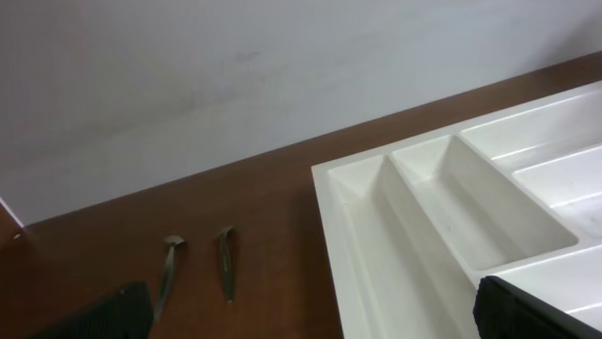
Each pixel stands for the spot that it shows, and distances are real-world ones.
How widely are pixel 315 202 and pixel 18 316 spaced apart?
39.8 cm

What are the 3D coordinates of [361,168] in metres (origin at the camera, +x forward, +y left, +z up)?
(0.411, -0.074, 0.001)

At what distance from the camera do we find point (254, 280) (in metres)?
0.370

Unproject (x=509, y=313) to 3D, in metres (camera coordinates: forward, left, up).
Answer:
(0.077, -0.049, -0.034)

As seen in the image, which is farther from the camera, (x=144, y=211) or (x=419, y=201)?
(x=144, y=211)

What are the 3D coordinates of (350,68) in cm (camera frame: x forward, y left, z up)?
(59.0, -8.5, 17.4)

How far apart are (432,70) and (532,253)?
0.407 m

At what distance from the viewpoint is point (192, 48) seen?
565 millimetres

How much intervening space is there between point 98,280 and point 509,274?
47.4cm

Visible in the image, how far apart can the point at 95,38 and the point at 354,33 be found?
41.0cm

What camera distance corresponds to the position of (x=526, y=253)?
0.281 metres

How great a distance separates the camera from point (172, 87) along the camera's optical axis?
59.1 cm

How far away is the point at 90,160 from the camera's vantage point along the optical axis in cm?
64.0

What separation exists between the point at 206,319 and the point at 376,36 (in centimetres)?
48.7

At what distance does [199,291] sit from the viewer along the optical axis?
0.380 metres

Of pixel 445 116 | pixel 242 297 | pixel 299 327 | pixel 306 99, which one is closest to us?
pixel 299 327

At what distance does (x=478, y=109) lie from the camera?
1.788ft

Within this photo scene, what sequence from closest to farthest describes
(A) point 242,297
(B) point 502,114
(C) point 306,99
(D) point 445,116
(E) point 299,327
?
(E) point 299,327 < (A) point 242,297 < (B) point 502,114 < (D) point 445,116 < (C) point 306,99

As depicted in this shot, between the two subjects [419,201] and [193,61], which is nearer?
[419,201]

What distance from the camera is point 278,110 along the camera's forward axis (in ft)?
2.025

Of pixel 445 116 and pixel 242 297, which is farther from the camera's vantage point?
pixel 445 116

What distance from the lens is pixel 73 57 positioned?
564 mm

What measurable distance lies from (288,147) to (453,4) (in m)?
0.365
